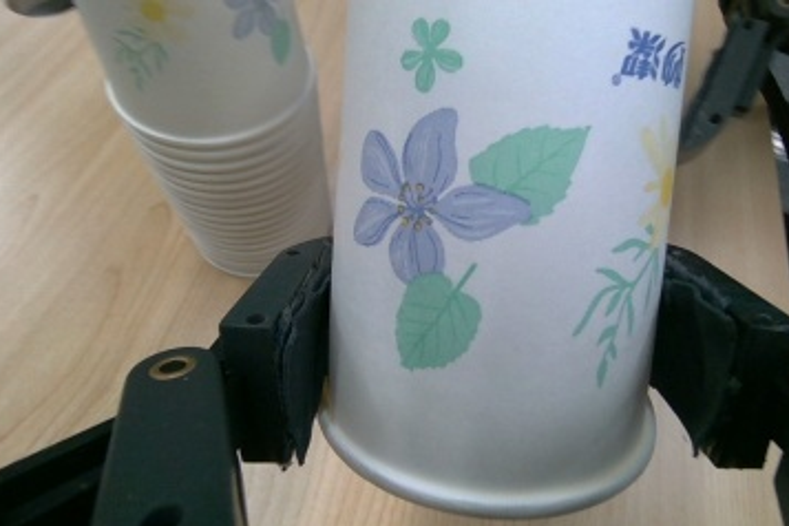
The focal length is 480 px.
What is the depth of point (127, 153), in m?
0.271
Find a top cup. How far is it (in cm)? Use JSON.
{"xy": [204, 60], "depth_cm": 14.0}
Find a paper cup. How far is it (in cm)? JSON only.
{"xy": [513, 116], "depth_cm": 6.3}
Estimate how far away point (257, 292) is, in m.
0.079
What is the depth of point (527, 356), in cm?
6.9
